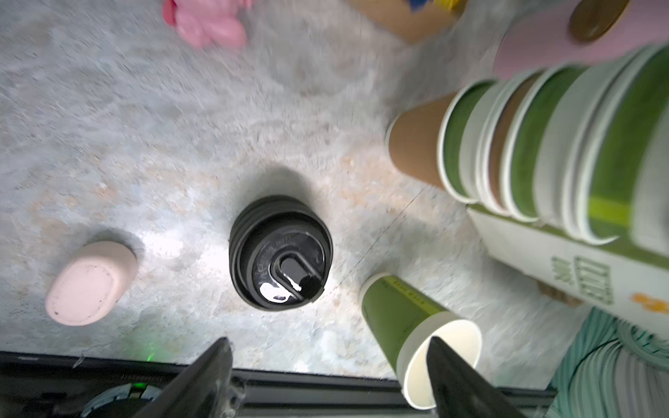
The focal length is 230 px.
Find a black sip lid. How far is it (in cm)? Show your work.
Pixel: (279, 235)
Opposite edges: (229, 253), (332, 253)
Size in pixels = 332 - 229 = 103 px
Real size ≈ 8.2 cm
Depth = focal length * real size / size in pixels = 230 * 8.2 / 103 = 18.3 cm
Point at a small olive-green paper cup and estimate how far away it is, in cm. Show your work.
Pixel: (402, 315)
Opposite edges: (383, 351), (456, 314)
Size in pixels = sqrt((456 - 383)^2 + (351 - 314)^2) = 82 px
Real size ≈ 7.4 cm
Depth = focal length * real size / size in pixels = 230 * 7.4 / 82 = 20.8 cm
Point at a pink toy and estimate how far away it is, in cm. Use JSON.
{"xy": [205, 21], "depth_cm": 15.5}
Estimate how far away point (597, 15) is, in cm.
20.1
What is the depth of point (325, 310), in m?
0.283
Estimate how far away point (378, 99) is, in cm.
24.0
